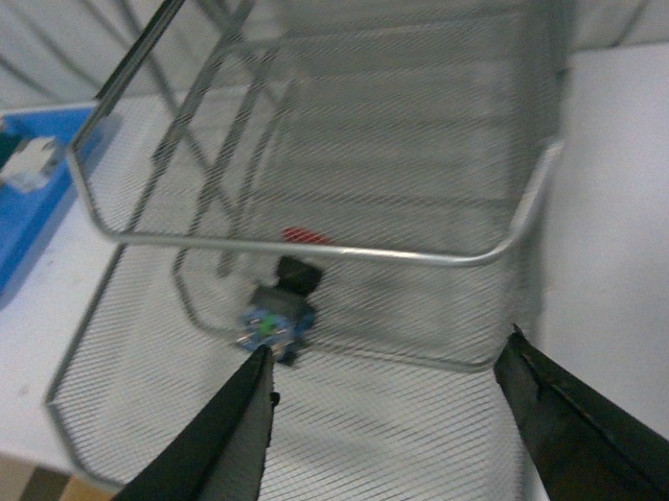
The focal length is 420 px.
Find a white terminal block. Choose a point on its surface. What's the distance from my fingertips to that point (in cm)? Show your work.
Where the fingertips would meet: pixel (367, 349), depth: about 10.0 cm
White terminal block: pixel (28, 169), depth: about 55.3 cm
Ahead = object depth - fingertip depth = 55.3 - 10.0 = 45.3 cm
Right of the fingertips: about -41.9 cm
Down from the fingertips: about -13.8 cm
Total distance = sqrt(ahead^2 + right^2 + down^2) = sqrt(45.3^2 + (-41.9)^2 + (-13.8)^2) = 63.2 cm
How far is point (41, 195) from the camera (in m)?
0.53
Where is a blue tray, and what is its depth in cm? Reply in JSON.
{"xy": [28, 224], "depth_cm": 51.1}
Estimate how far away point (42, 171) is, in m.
0.55
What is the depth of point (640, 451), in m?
0.06
